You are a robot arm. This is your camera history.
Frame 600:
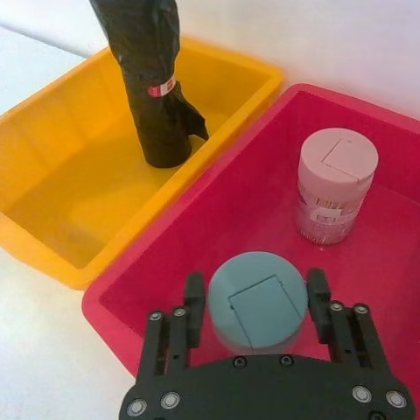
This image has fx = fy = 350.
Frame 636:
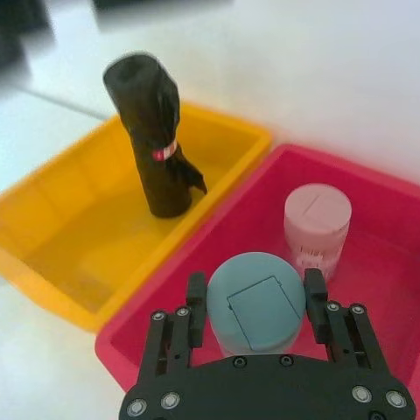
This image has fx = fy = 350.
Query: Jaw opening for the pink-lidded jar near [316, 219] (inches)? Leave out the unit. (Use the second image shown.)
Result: 1.9
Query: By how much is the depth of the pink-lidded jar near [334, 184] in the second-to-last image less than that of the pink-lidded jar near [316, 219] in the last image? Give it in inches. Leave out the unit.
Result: 1.6
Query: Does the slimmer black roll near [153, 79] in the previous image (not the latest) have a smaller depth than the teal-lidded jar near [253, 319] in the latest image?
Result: no
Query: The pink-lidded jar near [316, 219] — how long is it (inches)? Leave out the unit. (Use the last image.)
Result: 2.8
